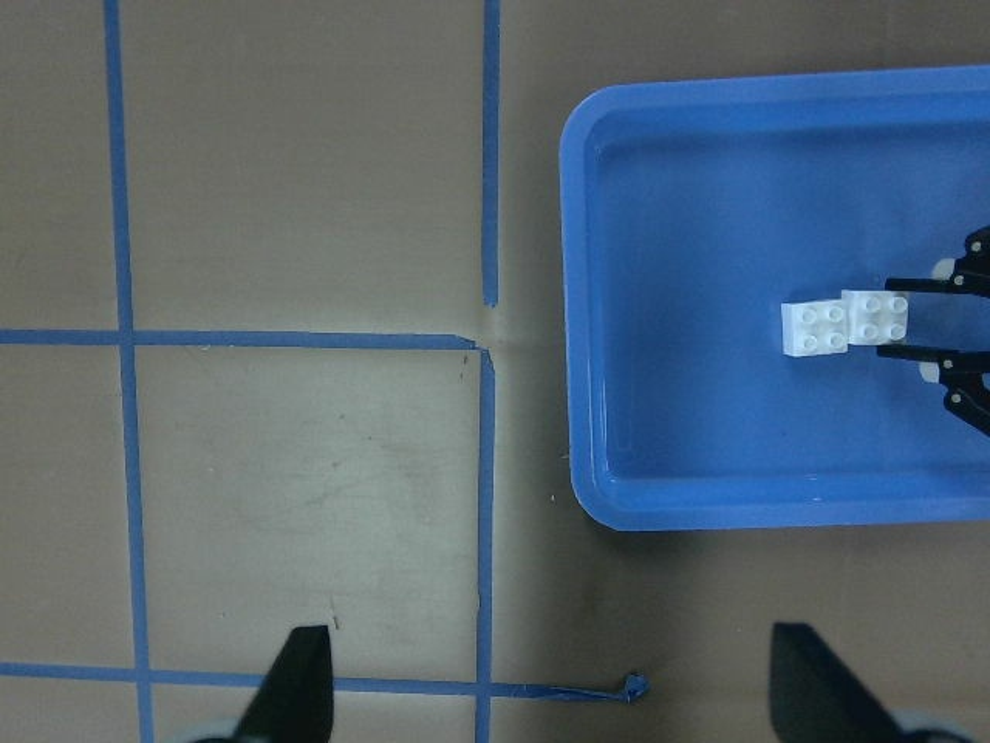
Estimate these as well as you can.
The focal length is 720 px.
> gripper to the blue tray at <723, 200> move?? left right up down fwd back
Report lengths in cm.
12.7 centimeters right, 13.5 centimeters up, 30.2 centimeters forward
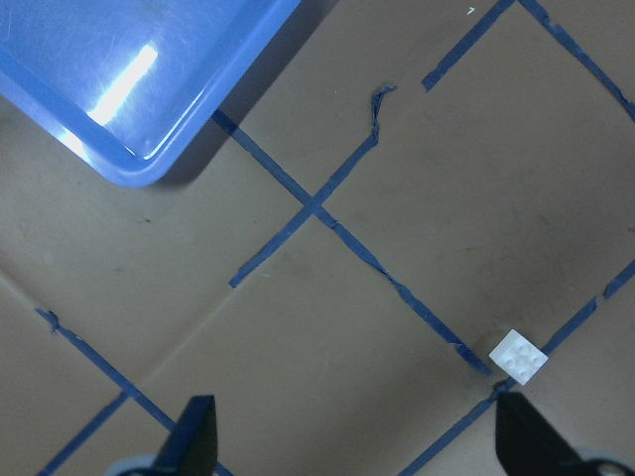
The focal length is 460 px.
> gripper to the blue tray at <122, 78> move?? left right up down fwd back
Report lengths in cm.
17.8 centimeters left, 17.0 centimeters up, 24.1 centimeters forward
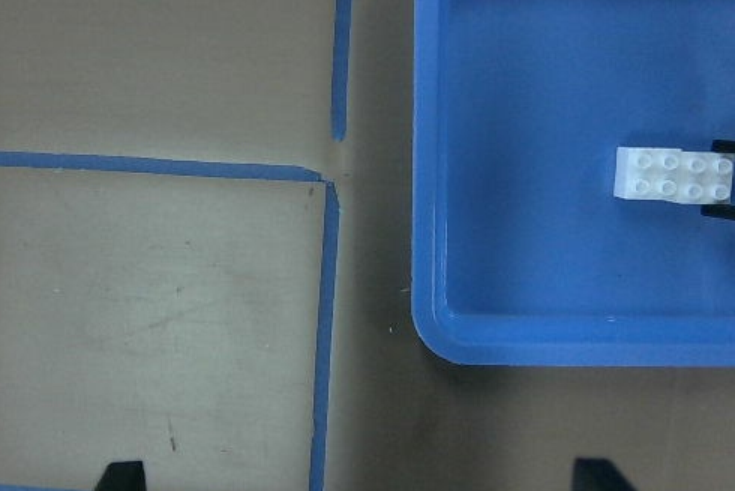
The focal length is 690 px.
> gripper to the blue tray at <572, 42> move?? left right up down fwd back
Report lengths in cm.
15.5 centimeters right, 13.8 centimeters up, 29.7 centimeters forward
